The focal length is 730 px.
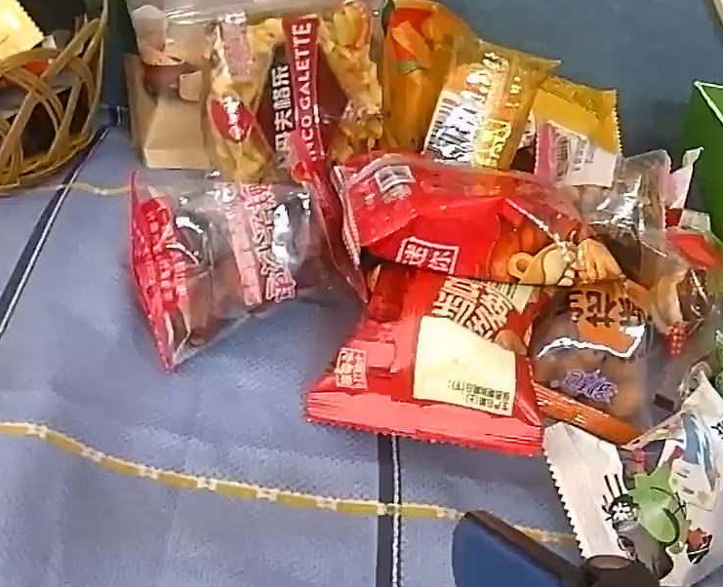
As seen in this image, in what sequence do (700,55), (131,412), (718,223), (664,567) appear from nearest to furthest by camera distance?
1. (664,567)
2. (131,412)
3. (718,223)
4. (700,55)

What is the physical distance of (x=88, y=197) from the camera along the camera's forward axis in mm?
339

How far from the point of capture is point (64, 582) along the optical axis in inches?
7.74

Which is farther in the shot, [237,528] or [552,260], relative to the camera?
[552,260]

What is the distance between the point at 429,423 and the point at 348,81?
16.3 centimetres

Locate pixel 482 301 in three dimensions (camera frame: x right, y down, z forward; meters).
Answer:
(0.043, 0.003, 0.255)

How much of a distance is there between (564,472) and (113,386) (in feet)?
0.547

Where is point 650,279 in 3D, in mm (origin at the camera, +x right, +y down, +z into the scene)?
(131, -8, 312)

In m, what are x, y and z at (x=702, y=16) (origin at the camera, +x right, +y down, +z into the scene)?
(0.213, -0.167, 0.386)

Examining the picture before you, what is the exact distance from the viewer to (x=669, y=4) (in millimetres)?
384

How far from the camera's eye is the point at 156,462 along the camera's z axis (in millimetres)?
239

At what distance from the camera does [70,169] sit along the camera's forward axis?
0.357 meters

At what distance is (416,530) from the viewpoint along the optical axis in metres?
0.236

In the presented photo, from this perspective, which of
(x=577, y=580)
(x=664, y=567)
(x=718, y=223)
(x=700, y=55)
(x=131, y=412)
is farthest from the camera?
(x=700, y=55)

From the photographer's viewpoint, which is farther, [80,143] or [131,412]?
[80,143]

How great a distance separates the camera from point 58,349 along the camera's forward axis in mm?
264

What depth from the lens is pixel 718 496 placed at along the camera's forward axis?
0.223 m

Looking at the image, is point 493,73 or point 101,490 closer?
point 101,490

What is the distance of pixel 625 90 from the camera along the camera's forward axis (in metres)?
0.412

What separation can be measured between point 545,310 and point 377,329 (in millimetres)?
72

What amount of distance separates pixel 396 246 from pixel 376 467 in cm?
7.8

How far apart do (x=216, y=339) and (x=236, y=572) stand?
0.096 m

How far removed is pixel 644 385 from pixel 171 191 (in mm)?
202
